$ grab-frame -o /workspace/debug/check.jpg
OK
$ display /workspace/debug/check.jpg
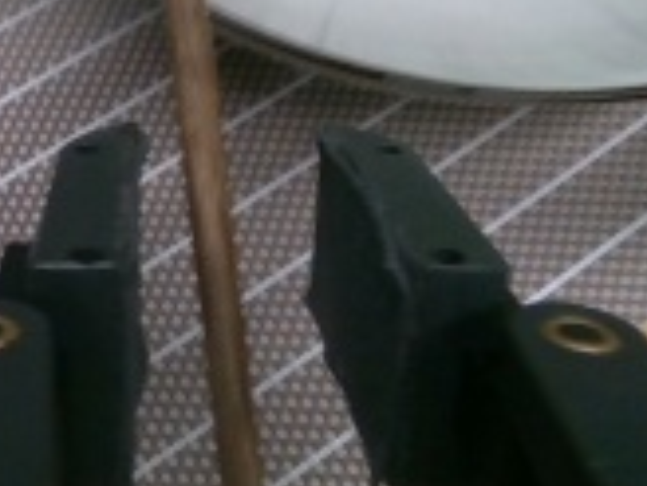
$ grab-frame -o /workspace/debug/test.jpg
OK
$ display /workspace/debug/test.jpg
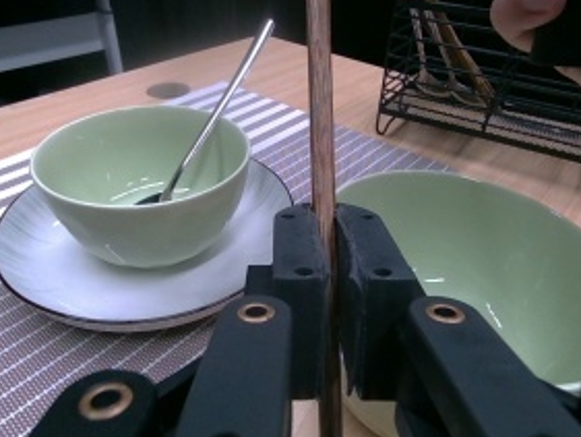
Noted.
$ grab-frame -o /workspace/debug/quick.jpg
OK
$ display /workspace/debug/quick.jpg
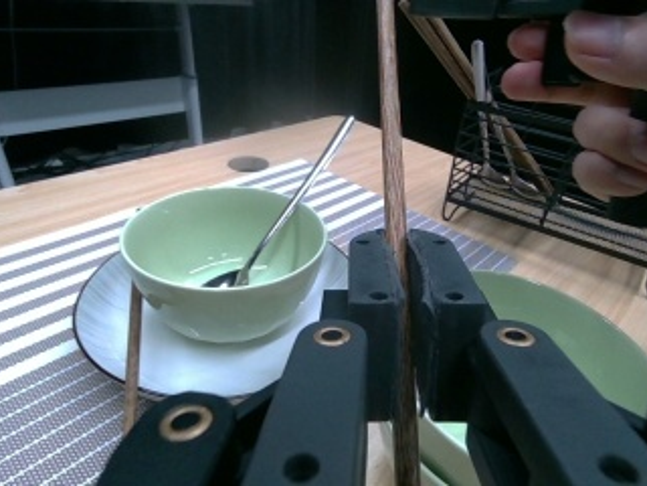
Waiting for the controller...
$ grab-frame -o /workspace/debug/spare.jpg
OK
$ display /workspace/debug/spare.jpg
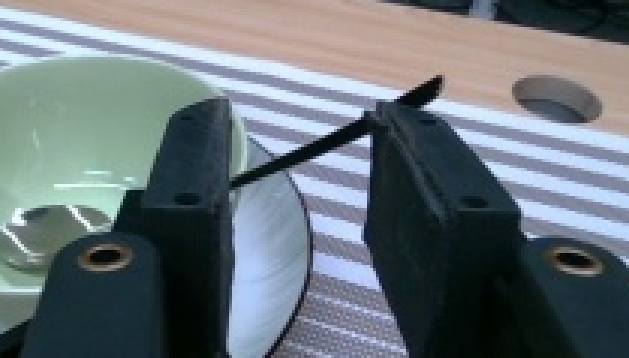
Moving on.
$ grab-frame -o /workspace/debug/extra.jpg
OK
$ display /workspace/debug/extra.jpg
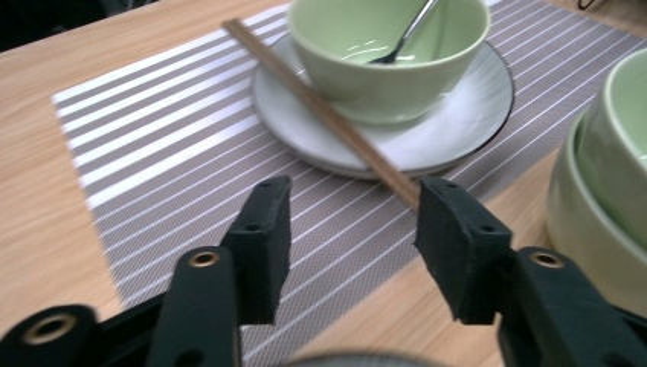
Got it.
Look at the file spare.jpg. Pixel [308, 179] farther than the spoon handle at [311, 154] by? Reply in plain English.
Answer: Pixel [308, 179] is farther by 13cm.
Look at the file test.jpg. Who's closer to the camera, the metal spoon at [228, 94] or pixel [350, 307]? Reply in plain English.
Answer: Pixel [350, 307], by the look of it.
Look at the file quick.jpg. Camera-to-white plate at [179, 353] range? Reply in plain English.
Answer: Approximately 28cm.
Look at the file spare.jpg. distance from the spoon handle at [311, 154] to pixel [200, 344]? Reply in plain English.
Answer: About 11cm.
